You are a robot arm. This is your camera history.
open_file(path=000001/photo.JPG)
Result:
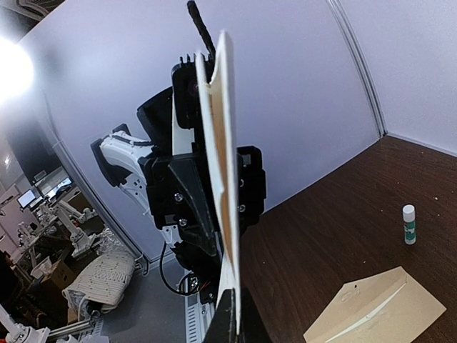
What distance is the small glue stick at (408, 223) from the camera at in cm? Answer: 35.9 cm.
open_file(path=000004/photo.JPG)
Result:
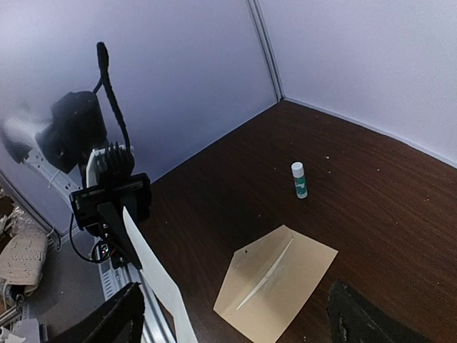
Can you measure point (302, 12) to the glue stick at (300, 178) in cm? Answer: 51.3 cm.
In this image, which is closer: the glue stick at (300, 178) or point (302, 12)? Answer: The glue stick at (300, 178).
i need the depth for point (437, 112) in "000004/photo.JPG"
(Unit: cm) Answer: 42.1 cm.
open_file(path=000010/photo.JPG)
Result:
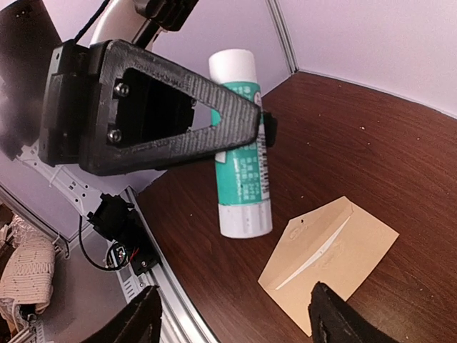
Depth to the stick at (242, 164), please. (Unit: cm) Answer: 9.6 cm.
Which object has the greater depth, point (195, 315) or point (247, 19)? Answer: Point (247, 19).
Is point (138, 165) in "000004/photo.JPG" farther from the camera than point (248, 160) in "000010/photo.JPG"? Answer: Yes.
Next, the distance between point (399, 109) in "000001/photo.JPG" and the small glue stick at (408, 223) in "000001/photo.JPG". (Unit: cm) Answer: 49.1 cm.
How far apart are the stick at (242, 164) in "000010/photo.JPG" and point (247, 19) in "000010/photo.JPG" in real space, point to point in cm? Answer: 76.0 cm.
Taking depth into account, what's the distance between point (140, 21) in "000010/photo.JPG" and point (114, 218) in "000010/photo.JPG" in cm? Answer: 41.7 cm.
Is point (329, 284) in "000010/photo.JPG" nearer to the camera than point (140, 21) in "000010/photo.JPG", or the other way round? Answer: Point (140, 21) in "000010/photo.JPG".
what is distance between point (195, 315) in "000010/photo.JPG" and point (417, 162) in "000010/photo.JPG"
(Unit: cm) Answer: 51.7 cm.
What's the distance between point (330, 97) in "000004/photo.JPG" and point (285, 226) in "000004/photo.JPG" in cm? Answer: 48.2 cm.
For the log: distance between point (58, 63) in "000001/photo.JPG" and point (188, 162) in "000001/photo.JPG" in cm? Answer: 70.1 cm.
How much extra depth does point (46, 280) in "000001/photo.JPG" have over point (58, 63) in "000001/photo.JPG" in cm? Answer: 140.9 cm.
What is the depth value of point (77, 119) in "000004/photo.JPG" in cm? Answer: 23.5 cm.
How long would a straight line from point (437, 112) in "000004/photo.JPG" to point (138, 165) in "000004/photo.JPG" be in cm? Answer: 88.4 cm.
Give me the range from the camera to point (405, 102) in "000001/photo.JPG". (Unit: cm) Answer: 61.7 cm.
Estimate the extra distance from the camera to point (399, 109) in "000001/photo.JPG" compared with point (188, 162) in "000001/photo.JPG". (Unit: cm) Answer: 49.1 cm.
